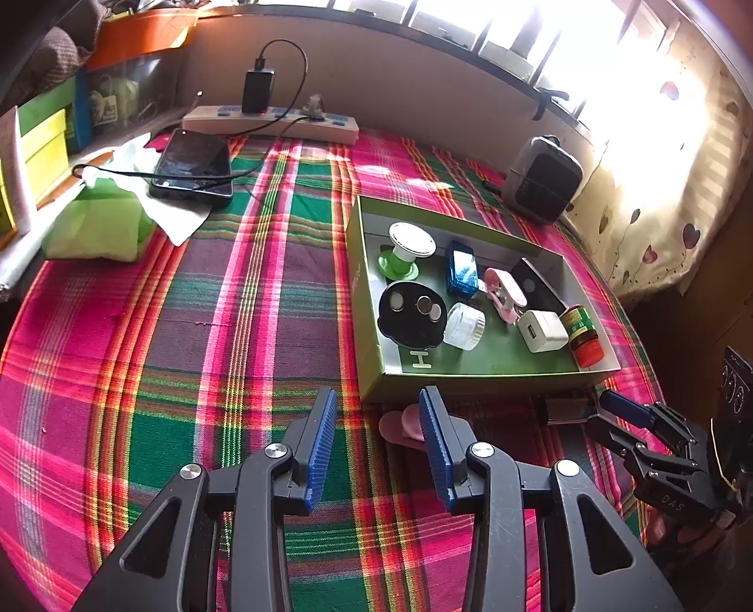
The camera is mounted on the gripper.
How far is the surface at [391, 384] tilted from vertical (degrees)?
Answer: 1°
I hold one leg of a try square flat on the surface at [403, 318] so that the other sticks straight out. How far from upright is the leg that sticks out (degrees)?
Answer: 30°
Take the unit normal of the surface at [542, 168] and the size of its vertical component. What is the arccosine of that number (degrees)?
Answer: 85°
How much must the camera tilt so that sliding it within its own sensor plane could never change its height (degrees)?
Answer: 43°
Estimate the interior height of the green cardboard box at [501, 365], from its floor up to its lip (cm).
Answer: 3.6 centimetres
